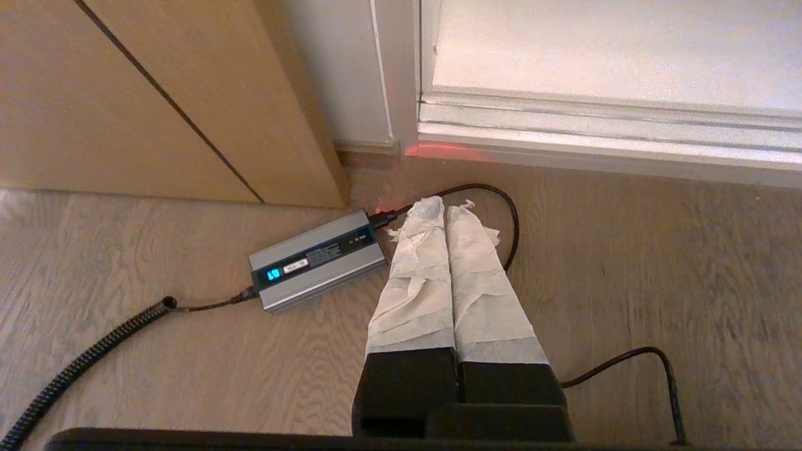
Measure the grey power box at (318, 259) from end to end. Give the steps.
Actual size ≈ 22.1 cm
Endpoints: (254, 286), (375, 236)
Size in pixels = √((375 - 254)² + (286 - 236)²) = 131 px
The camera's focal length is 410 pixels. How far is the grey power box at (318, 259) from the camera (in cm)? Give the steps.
Distance from the camera = focal length × actual size / size in pixels = 410 × 22.1 / 131 = 69.2 cm
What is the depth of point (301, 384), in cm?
68.7
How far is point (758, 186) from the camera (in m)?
0.77
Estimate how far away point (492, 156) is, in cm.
79.5
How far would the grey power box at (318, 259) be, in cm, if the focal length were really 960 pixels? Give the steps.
Distance from the camera = focal length × actual size / size in pixels = 960 × 22.1 / 131 = 162.0 cm
